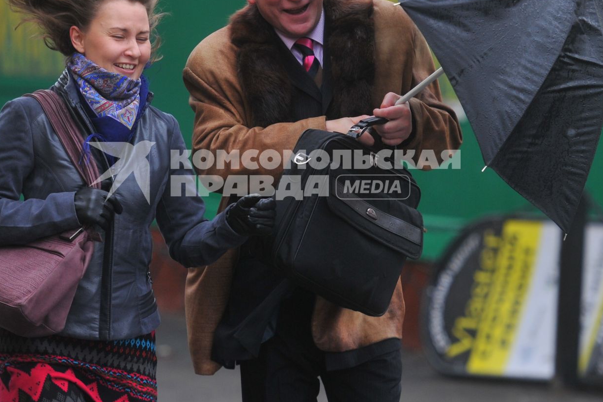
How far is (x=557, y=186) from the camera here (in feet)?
22.6

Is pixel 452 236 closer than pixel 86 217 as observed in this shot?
No

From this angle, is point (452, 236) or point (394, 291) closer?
point (394, 291)

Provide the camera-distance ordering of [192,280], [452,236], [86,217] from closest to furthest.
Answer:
[86,217], [192,280], [452,236]

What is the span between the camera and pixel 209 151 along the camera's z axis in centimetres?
736

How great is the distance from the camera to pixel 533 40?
662 cm

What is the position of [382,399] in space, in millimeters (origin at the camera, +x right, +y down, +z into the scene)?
(240, 591, 7604)

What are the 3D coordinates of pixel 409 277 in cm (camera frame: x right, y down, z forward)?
(69, 49, 1628)

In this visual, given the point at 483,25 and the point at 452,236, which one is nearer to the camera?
the point at 483,25

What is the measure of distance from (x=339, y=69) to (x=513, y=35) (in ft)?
2.98

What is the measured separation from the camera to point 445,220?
53.6 feet

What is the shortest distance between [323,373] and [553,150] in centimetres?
127

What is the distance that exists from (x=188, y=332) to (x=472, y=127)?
67.6 inches

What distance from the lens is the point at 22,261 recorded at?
21.6 ft

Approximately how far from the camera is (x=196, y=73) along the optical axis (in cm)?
760

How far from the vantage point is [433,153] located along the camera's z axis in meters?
7.51

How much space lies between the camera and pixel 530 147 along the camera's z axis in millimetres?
6815

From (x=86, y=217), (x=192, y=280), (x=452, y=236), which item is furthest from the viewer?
(x=452, y=236)

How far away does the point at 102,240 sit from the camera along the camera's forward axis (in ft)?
22.6

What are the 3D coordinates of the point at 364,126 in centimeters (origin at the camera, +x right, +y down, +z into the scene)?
(17, -20, 698)

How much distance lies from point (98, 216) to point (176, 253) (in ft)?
2.55

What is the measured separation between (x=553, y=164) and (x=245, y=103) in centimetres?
112

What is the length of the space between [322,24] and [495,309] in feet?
23.9
